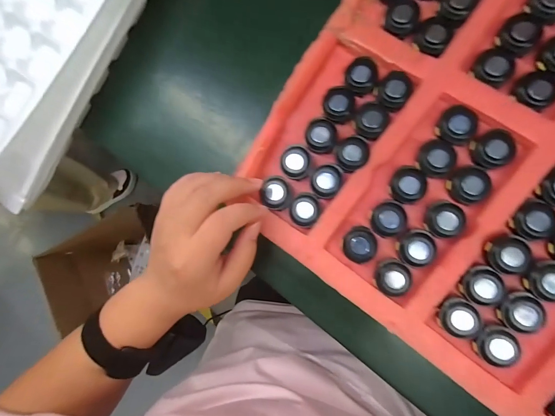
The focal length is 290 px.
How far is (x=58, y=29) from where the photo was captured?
286 millimetres

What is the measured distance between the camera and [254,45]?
1.468 ft

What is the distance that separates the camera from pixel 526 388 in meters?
0.21

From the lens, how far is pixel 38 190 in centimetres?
31.7

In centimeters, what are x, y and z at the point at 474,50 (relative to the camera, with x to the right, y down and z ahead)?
(15.8, -12.7, 23.3)

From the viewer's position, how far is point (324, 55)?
0.26 metres

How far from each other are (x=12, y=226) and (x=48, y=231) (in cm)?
13.2

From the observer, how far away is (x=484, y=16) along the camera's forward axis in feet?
0.76

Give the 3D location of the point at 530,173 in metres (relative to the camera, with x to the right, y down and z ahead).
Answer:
(0.194, -0.027, 0.221)

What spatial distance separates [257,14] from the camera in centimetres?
42.0

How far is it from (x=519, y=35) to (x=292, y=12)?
321mm

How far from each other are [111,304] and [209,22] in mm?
363

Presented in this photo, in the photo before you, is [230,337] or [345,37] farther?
[230,337]

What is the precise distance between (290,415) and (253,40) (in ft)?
1.54

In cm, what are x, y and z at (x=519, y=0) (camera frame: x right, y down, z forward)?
(19.4, -16.6, 23.2)

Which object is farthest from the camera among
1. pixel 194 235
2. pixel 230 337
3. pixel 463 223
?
pixel 230 337

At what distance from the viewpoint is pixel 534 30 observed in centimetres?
22.3

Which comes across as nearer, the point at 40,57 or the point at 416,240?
the point at 416,240

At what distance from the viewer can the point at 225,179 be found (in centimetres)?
22.4

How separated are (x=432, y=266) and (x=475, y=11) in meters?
0.21

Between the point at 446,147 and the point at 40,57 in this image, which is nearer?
the point at 446,147

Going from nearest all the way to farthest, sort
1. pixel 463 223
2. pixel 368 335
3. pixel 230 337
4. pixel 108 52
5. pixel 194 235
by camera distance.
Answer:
pixel 194 235, pixel 463 223, pixel 368 335, pixel 108 52, pixel 230 337

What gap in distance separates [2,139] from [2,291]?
5.127 feet
